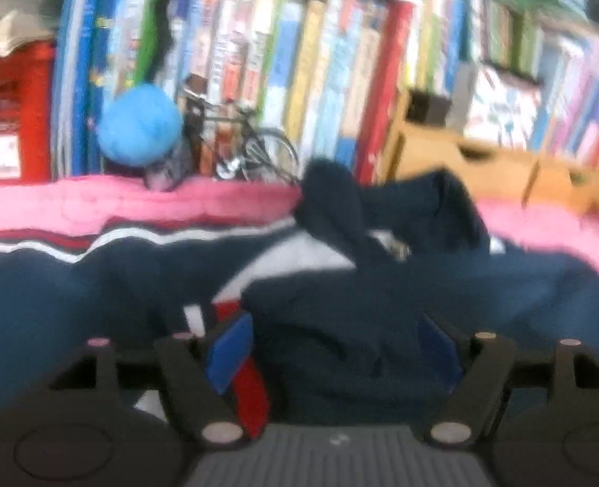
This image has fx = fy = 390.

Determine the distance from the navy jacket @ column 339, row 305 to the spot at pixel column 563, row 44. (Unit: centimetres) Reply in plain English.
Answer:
A string stretched from the navy jacket @ column 339, row 305 to the spot at pixel column 563, row 44 would measure 52.0 cm.
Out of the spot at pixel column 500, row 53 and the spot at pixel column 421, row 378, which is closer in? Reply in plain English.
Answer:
Out of the spot at pixel column 500, row 53 and the spot at pixel column 421, row 378, closest to the camera is the spot at pixel column 421, row 378.
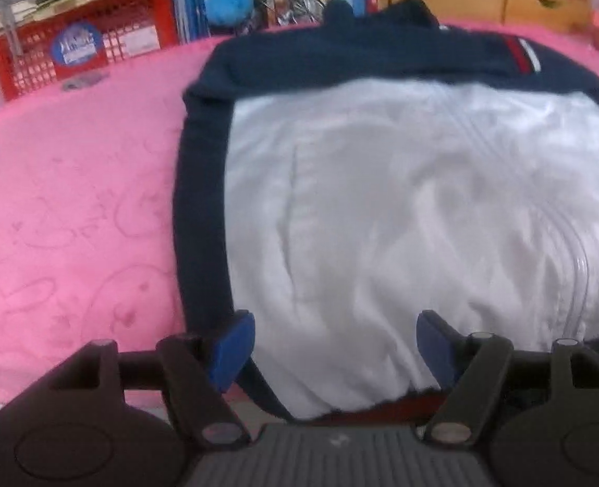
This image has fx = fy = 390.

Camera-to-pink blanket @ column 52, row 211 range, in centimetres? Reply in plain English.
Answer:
The pink blanket @ column 52, row 211 sits 27.0 cm from the camera.
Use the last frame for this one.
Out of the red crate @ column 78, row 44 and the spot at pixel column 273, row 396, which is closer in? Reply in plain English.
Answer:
Weighing the red crate @ column 78, row 44 against the spot at pixel column 273, row 396 for camera distance, the nearer is the spot at pixel column 273, row 396.
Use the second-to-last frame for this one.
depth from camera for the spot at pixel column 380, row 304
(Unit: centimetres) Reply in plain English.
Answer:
The camera is separated from the spot at pixel column 380, row 304 by 23.0 cm.
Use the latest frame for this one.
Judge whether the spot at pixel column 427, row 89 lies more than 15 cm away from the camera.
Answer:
Yes.
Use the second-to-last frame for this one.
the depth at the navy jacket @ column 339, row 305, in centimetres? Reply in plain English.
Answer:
The distance between the lens and the navy jacket @ column 339, row 305 is 22.4 cm.
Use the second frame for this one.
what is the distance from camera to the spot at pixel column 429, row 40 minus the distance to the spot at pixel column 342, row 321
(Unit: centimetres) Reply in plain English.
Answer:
From the viewpoint, the spot at pixel column 429, row 40 is farther than the spot at pixel column 342, row 321 by approximately 24.6 cm.
